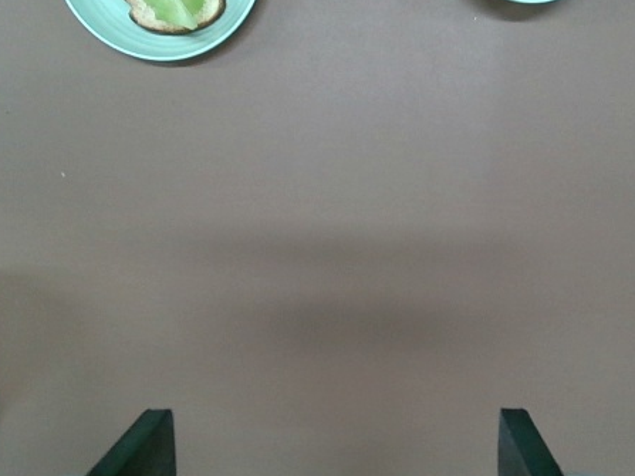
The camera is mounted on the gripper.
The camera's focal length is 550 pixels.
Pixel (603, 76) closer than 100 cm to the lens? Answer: Yep
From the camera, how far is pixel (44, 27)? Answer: 56.1 cm
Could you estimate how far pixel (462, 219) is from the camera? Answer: 55.2 cm
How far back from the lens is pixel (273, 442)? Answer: 62.4 cm
